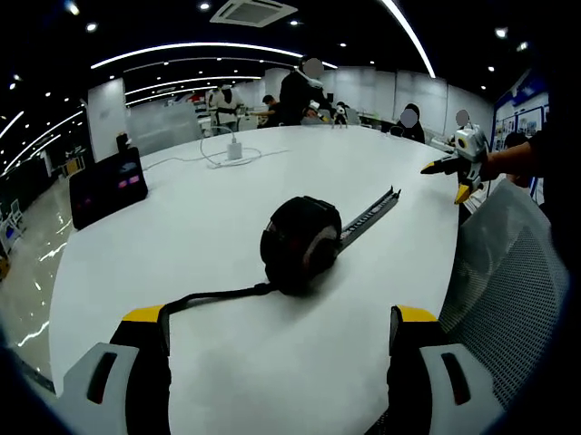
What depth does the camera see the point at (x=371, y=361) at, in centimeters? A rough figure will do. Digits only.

13

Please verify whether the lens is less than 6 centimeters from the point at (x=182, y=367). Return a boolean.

false

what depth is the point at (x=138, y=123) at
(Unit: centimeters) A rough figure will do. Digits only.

79

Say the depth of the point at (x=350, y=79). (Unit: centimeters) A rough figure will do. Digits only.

488

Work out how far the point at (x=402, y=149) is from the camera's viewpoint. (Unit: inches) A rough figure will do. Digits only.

35

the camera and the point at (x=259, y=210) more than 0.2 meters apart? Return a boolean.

true

